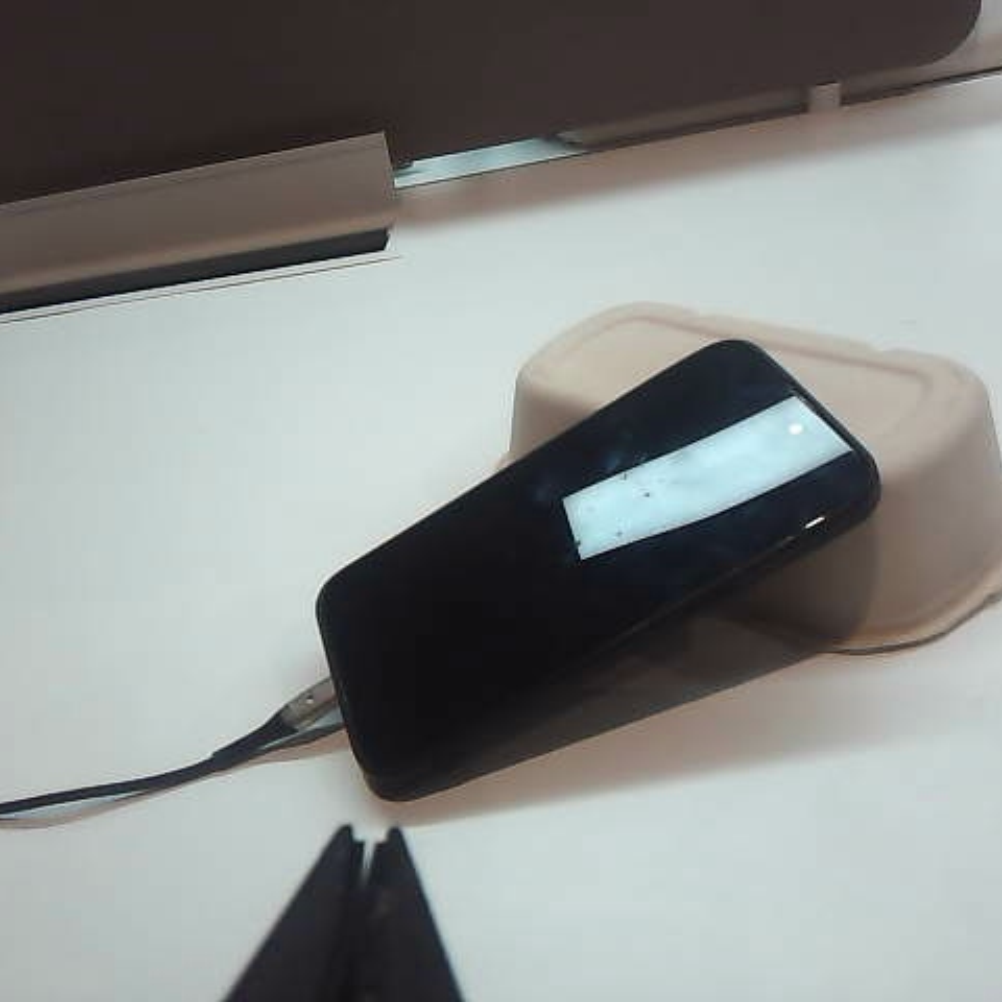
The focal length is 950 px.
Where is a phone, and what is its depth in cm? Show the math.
Pixel: (714, 474)
Edges: (343, 709), (820, 405)
Size in the image = √((820 - 343)² + (709 - 405)²) = 566 px
True size ≈ 16.1 cm
Distance = focal length × true size / size in the image = 950 × 16.1 / 566 = 27.0 cm
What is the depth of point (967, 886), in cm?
21.3
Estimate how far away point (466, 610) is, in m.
0.28
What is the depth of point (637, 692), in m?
0.28
